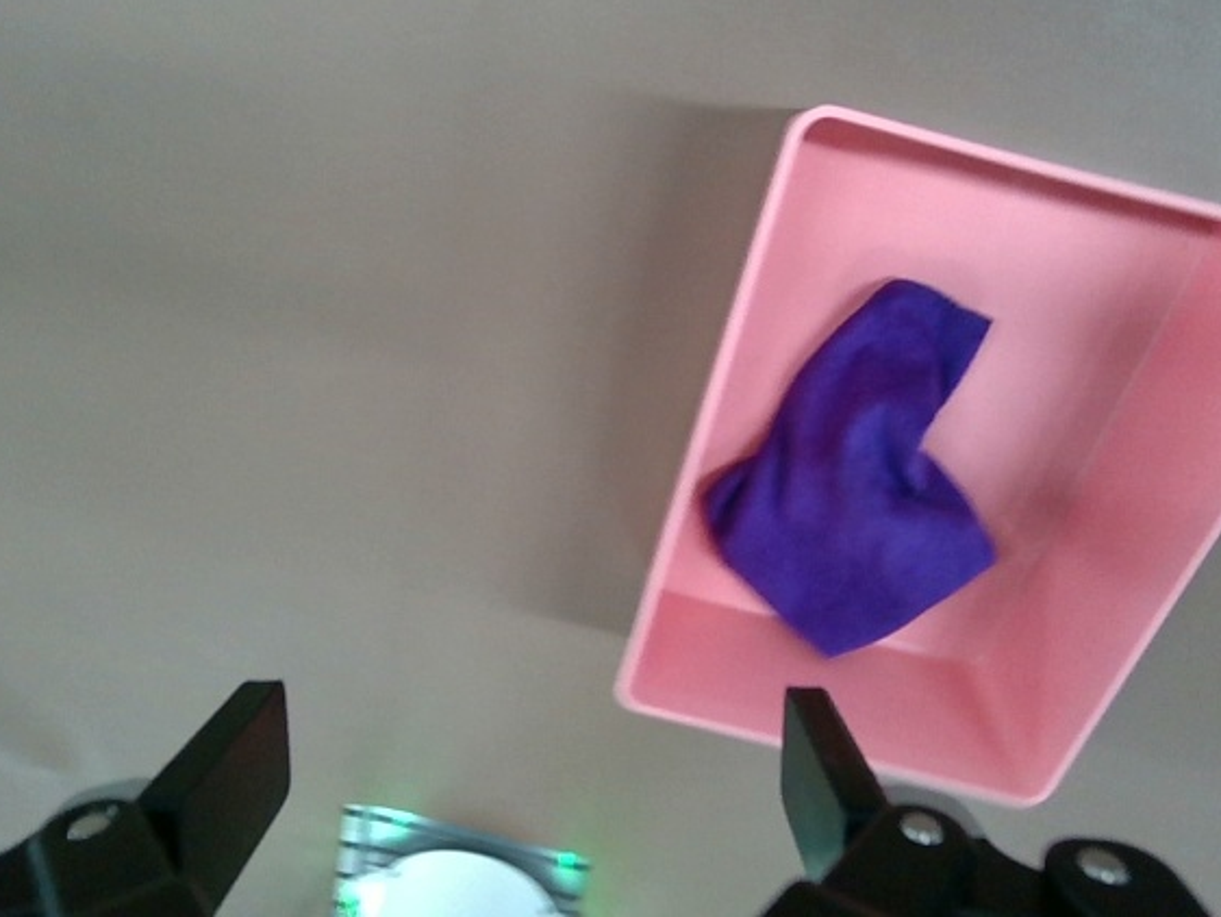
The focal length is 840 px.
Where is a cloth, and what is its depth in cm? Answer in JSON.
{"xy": [839, 520], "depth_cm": 47.6}
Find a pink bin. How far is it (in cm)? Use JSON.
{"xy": [1119, 411], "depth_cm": 46.0}
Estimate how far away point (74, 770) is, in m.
0.69
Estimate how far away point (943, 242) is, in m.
0.43
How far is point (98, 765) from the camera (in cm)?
68.1
